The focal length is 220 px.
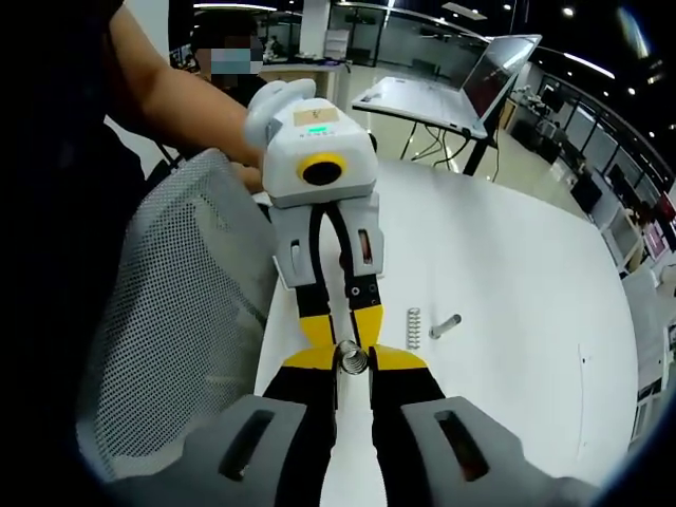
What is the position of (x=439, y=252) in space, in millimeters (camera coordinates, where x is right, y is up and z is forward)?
(149, -5, 337)

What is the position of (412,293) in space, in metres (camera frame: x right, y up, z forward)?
(0.089, -0.059, 0.291)

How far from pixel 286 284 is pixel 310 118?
0.11 m

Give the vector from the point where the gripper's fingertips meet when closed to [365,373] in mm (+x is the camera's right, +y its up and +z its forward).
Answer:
(17, -77, 98)

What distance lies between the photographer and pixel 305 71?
156.3cm

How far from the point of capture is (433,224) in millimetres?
374

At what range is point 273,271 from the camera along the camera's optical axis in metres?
0.31

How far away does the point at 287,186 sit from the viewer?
0.13 metres

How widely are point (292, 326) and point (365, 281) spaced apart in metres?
0.14

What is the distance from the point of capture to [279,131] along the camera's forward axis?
4.19 inches

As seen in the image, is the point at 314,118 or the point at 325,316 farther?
the point at 325,316

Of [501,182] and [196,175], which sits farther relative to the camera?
[501,182]

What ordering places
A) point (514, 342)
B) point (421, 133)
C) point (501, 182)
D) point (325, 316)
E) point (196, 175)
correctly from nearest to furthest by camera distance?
point (325, 316) < point (196, 175) < point (514, 342) < point (501, 182) < point (421, 133)

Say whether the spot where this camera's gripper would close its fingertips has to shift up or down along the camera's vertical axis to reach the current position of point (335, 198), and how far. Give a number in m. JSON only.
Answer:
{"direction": "up", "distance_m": 0.099}

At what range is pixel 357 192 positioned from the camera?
0.516 feet

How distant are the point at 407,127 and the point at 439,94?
238.5 centimetres

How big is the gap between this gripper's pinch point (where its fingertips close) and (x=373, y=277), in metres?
0.06

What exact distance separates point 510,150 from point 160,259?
181.78 inches

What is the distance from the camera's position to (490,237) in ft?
1.23

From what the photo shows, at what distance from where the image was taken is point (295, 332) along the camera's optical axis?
246 millimetres

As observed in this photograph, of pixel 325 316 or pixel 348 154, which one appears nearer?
pixel 348 154

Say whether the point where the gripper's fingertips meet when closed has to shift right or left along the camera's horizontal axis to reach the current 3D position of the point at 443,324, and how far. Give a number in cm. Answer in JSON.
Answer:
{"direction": "right", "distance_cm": 10.6}

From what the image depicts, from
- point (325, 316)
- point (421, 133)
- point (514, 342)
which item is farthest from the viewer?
point (421, 133)

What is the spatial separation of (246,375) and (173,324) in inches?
5.23

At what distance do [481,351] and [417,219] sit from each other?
0.24m

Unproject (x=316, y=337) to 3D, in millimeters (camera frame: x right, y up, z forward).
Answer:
(-21, -61, 147)

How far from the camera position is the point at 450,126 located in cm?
33.1
